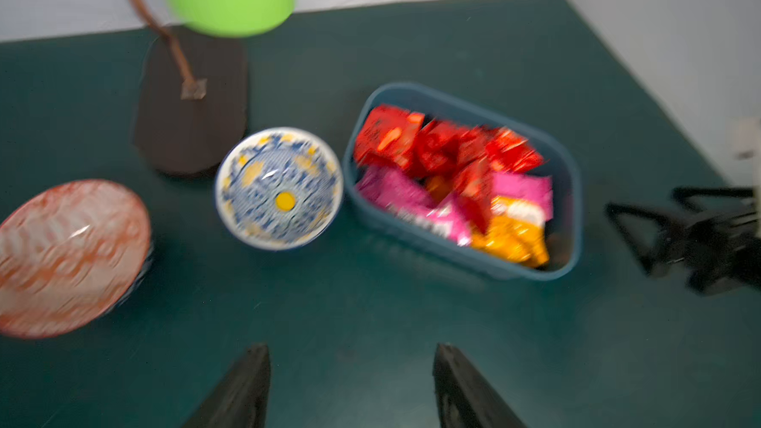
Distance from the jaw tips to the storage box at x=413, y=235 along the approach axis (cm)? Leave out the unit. 17.8
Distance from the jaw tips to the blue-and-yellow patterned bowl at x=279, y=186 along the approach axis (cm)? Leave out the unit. 22.5
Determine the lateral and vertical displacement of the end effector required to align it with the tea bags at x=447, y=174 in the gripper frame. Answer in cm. right 10.6 / down 3.2
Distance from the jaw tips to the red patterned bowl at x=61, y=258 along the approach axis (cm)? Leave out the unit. 14.6
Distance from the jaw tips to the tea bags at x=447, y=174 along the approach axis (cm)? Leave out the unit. 24.1
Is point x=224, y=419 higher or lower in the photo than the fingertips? lower
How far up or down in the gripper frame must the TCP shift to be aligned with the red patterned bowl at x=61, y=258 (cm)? down 7.1
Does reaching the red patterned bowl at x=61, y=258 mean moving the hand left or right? left
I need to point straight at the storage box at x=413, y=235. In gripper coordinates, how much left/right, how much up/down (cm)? right 5.9 / down 6.8
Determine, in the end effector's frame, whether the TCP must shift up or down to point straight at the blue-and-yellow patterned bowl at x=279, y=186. down
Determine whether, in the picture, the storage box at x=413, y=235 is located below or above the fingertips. above
